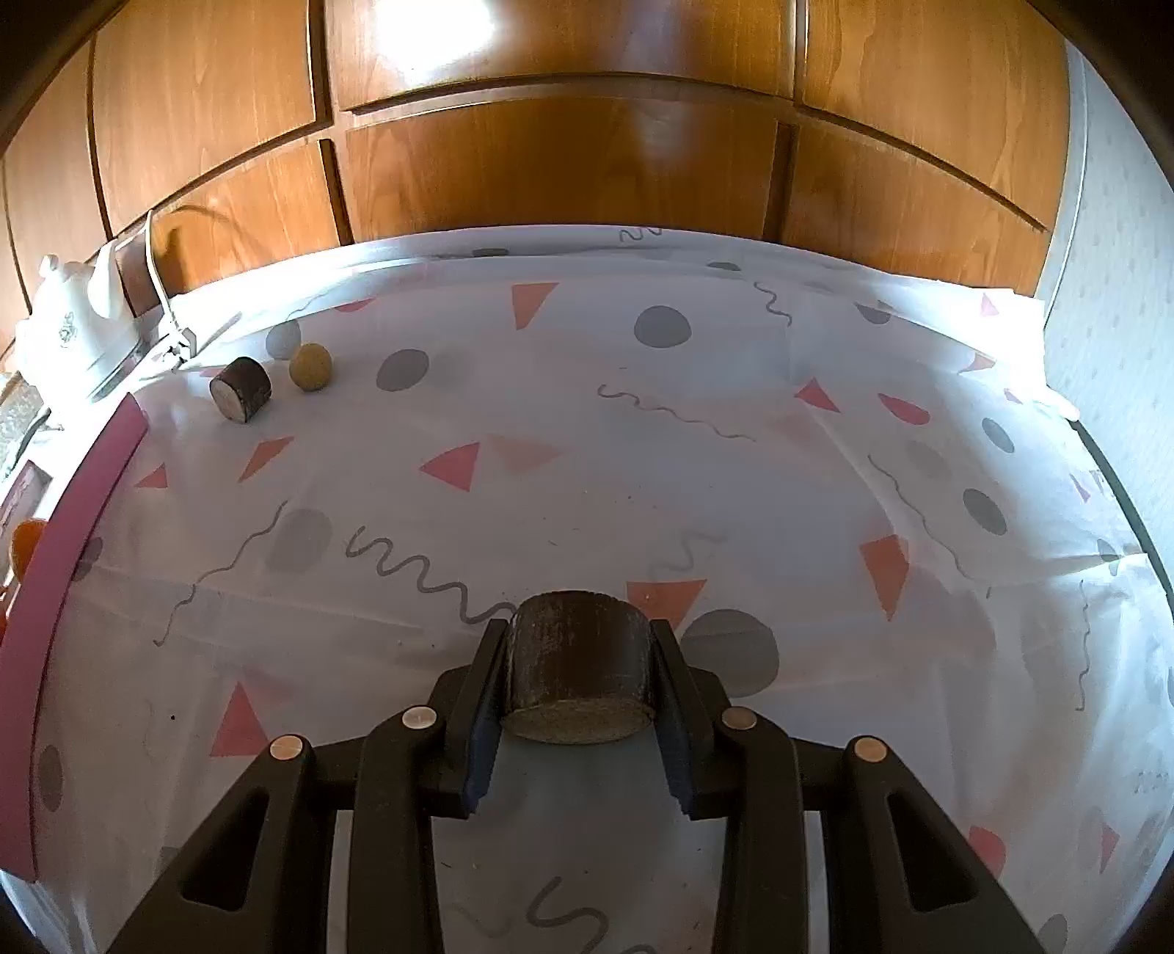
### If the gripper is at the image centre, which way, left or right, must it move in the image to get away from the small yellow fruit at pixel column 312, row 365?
right

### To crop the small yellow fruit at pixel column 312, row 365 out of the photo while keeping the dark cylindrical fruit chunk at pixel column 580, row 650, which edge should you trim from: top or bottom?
top

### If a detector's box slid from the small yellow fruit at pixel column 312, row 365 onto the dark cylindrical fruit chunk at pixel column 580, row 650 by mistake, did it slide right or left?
right

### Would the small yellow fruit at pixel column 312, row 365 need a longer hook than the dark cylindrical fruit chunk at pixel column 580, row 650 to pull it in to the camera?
yes

